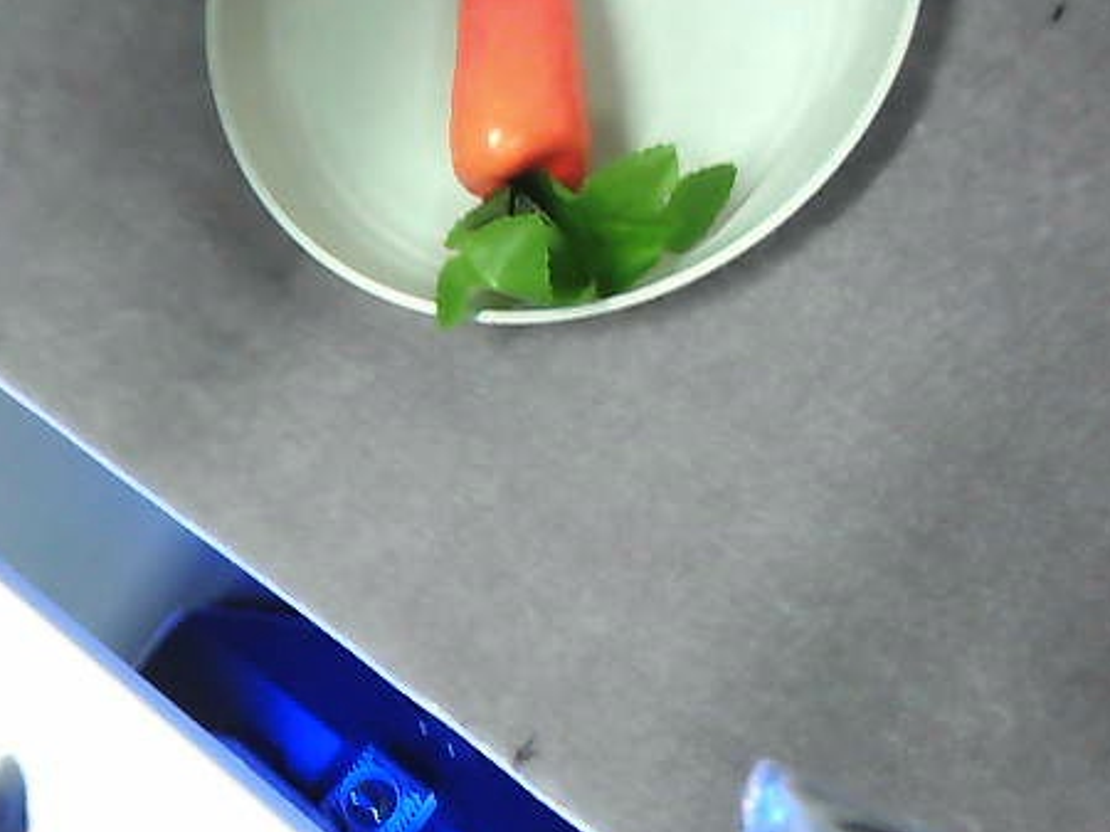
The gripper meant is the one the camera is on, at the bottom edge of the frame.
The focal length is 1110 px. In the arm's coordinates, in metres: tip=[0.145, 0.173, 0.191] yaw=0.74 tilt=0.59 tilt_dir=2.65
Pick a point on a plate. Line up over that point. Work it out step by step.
Plate: pixel (304, 117)
Spot straight below the gripper: (531, 786)
Gap right in the picture ≈ -0.069 m
Gap up in the picture ≈ 0.209 m
Picture right, in the arm's axes = (cos(yaw), sin(yaw)) = (cos(0.74), sin(0.74)) = (0.738, 0.674)
Picture up, in the arm's axes = (-sin(yaw), cos(yaw)) = (-0.674, 0.738)
Move = gap right × picture right + gap up × picture up = -0.069 × (0.738, 0.674) + 0.209 × (-0.674, 0.738) = (-0.192, 0.108) m
Goal = tip + move = (0.145, 0.173) + (-0.192, 0.108) = (-0.047, 0.281) m
Length of the move = √((-0.192)² + 0.108²) = 0.220 m
Lined up to begin with (within 0.02 m)? 0.220 ≥ 0.02, so no
